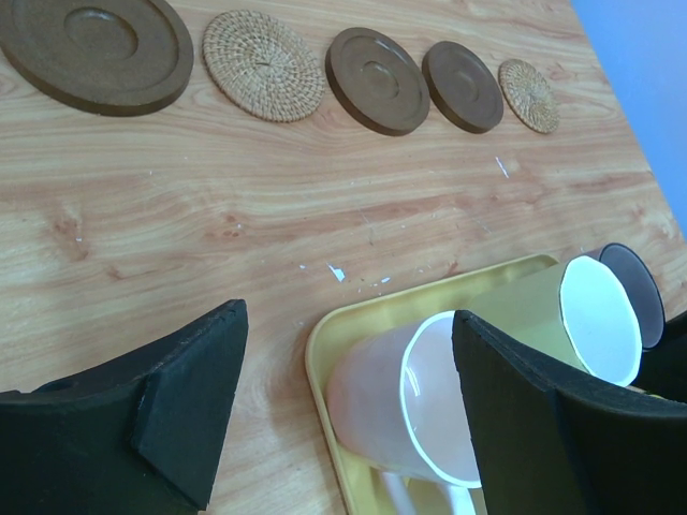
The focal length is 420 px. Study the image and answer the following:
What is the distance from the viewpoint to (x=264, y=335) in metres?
0.266

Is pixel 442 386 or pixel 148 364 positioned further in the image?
pixel 442 386

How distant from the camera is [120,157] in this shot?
0.255 meters

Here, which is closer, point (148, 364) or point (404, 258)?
point (148, 364)

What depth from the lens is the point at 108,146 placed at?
0.253 metres

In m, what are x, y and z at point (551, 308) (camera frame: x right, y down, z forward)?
(0.118, 0.028, 0.246)

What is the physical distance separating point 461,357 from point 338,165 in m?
0.236

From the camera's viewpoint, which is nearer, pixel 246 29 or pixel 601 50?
pixel 246 29

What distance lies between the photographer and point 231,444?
237mm

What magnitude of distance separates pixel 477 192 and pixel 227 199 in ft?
0.826

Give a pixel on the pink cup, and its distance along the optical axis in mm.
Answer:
(377,396), 213 mm

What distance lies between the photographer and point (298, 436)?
25.8cm

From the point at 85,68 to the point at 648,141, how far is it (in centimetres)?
79.9

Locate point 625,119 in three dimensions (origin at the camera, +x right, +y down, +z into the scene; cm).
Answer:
(44.6, -23.0, 67.1)

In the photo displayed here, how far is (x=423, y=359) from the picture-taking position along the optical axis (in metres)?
0.277

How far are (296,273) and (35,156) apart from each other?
6.51 inches

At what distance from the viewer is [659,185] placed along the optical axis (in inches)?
27.23

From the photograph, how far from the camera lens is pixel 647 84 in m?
0.682
